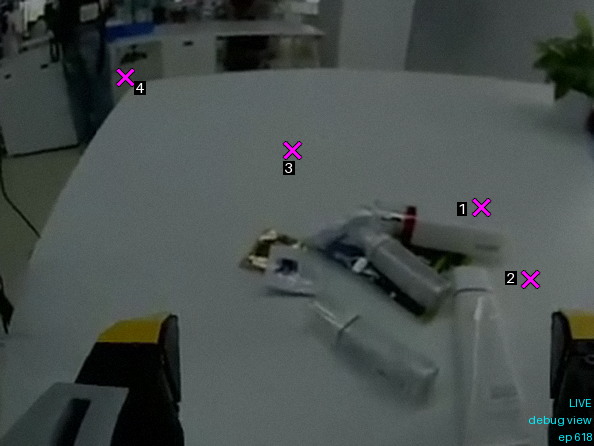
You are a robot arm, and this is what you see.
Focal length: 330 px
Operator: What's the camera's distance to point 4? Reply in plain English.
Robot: 128.0 inches.
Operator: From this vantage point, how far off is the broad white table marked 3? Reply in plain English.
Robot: It's about 22.1 inches away.
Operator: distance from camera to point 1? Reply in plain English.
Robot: I'd say 17.1 inches.
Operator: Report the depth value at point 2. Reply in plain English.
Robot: About 12.5 inches from the camera.
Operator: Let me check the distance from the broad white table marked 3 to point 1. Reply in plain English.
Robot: Around 12.7 inches, point to point.
